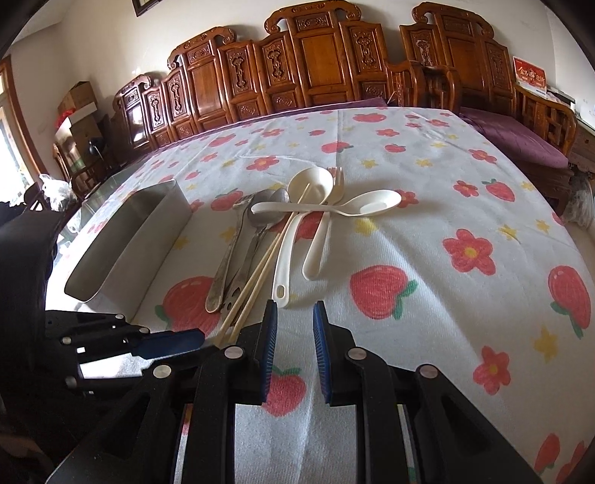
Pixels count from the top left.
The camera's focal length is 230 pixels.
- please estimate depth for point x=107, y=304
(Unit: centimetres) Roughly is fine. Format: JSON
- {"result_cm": 17}
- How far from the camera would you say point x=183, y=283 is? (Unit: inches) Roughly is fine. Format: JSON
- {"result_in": 9}
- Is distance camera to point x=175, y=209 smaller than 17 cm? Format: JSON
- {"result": false}
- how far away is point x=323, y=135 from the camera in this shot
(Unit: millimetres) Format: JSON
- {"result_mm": 425}
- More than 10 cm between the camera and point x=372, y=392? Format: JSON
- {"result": false}
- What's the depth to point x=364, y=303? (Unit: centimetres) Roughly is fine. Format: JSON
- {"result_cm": 17}
